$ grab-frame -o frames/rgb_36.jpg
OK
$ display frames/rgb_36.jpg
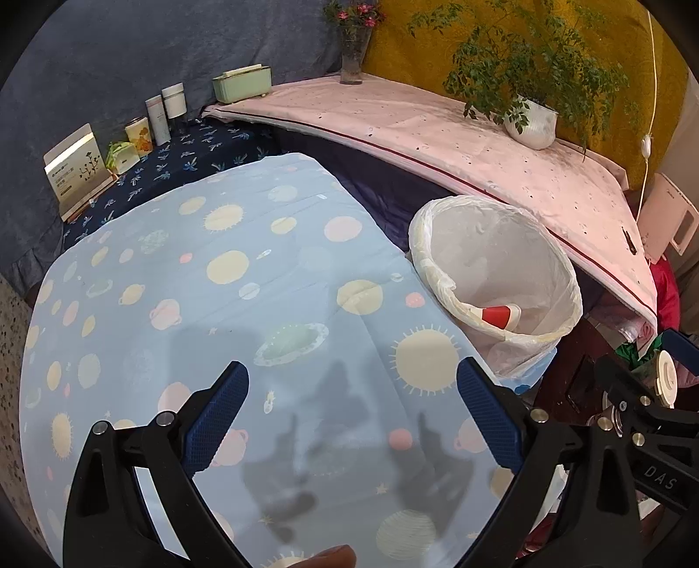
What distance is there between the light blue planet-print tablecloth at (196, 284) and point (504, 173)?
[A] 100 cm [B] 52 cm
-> B
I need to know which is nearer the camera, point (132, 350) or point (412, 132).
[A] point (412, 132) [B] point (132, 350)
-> B
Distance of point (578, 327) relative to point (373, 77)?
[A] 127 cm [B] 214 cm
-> A
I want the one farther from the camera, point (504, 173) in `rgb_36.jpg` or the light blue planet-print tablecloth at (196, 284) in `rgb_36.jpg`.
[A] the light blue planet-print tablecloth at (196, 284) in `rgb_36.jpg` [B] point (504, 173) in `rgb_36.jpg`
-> B
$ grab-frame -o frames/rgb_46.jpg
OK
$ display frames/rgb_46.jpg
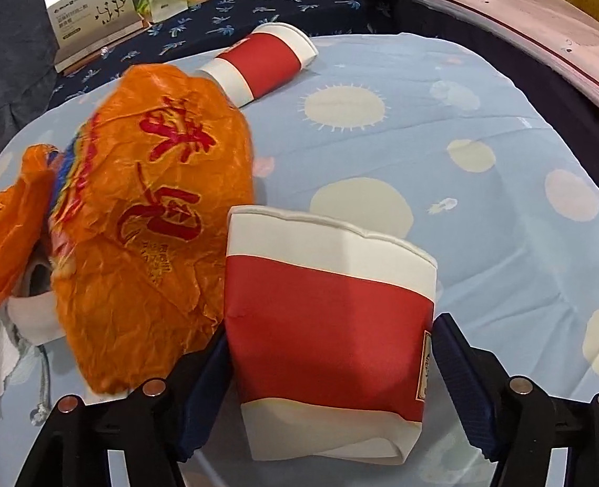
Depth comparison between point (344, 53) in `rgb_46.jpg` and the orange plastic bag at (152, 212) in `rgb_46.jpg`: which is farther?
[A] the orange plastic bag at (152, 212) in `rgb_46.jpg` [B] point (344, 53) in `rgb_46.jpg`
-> B
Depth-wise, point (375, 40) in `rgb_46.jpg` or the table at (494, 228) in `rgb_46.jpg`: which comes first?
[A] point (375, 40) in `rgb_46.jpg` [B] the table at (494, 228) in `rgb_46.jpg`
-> B
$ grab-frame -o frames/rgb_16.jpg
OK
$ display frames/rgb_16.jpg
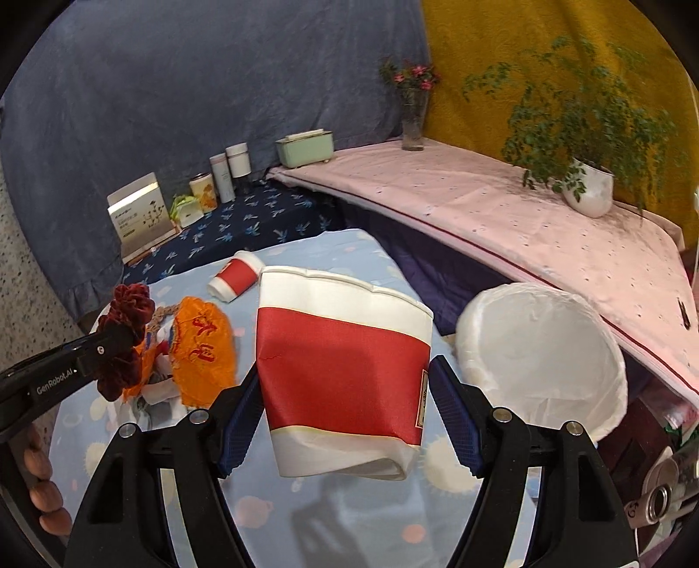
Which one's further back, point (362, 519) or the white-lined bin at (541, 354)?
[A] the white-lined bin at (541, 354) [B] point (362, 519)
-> A
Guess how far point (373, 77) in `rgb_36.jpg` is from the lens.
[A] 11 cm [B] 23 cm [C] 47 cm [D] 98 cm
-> D
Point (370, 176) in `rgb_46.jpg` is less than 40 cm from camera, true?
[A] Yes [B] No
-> A
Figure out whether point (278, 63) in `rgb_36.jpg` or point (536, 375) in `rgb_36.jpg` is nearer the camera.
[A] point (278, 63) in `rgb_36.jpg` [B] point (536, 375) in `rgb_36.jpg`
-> B
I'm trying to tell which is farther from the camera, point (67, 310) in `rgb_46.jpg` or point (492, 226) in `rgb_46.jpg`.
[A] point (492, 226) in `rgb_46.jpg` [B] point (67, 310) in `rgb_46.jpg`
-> A
